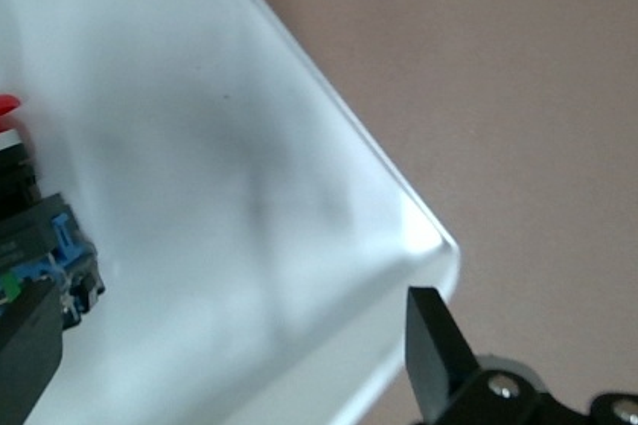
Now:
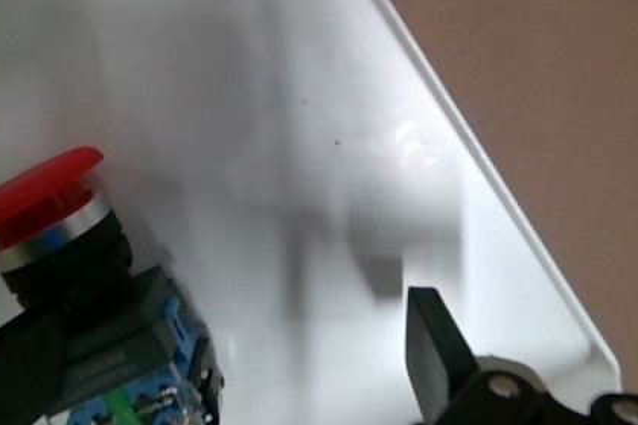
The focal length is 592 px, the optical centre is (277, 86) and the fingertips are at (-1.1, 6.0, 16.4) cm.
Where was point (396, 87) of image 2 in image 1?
[264, 50]
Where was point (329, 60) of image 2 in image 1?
[215, 36]
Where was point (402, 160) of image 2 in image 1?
[272, 105]
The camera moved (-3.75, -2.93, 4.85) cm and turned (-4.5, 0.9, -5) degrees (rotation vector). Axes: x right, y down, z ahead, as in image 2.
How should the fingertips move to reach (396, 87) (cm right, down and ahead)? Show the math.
Same point in image 1: (264, 50)
Lens distortion: small
Without the rotation = (264, 50) rotated by (4.5, -0.9, 5) degrees = (260, 2)
Parallax in x = 260 − 396 = -136 px
Pixels from centre = 260 − 277 = -17 px
Depth = (focal length × move right − pixels from centre × move ahead) / parallax = (592 × (-3.75) − (-17) × 4.85) / (-136) = (-2220 − (-82.45)) / (-136) = -2137.55 / (-136) = 15.7 cm
Right of the camera = (x − centre x) × depth / focal length = (396 − 277) × 15.7 / 592 = 3.2 cm
Down from the camera = (y − centre y) × depth / focal length = (87 − 86) × 15.7 / 592 = 0.0 cm
From the fingertips = (right, down, depth) − fingertips = (3.2, 0.0, 15.7) − (-1.1, 6.0, 16.4) = (4.3, -6.0, -0.7) cm
Is that point where the fingertips would close? no
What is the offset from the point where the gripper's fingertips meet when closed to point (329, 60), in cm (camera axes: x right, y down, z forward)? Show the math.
Same point in image 1: (215, 36)
Lens distortion: small
Without the rotation = (215, 36) rotated by (4.5, -0.9, 5) degrees = (212, -17)
Parallax in x = 212 − 329 = -117 px
Pixels from centre = 212 − 277 = -65 px
Depth = (focal length × move right − pixels from centre × move ahead) / parallax = (592 × (-3.75) − (-65) × 4.85) / (-117) = (-2220 − (-315.25)) / (-117) = -1904.75 / (-117) = 16.3 cm
Right of the camera = (x − centre x) × depth / focal length = (329 − 277) × 16.3 / 592 = 1.4 cm
Down from the camera = (y − centre y) × depth / focal length = (60 − 86) × 16.3 / 592 = -0.7 cm
From the fingertips = (right, down, depth) − fingertips = (1.4, -0.7, 16.3) − (-1.1, 6.0, 16.4) = (2.5, -6.7, -0.1) cm
Is that point where the fingertips would close? no
